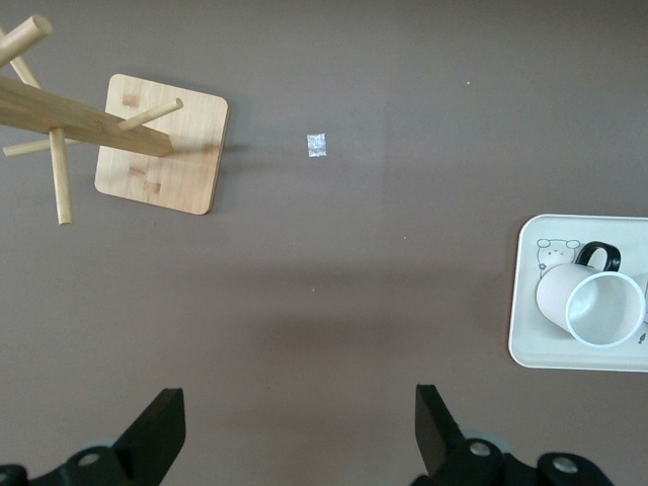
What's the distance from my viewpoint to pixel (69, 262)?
approximately 56.0 cm
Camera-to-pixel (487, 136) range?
approximately 52.7 cm
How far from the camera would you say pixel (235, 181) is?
approximately 54.2 cm
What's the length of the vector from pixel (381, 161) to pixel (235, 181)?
approximately 20.2 cm
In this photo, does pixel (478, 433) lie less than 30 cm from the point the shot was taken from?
no
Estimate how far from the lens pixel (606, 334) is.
approximately 50.6 cm
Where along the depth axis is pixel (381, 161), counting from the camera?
approximately 53.4 cm
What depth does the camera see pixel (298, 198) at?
approximately 54.3 cm
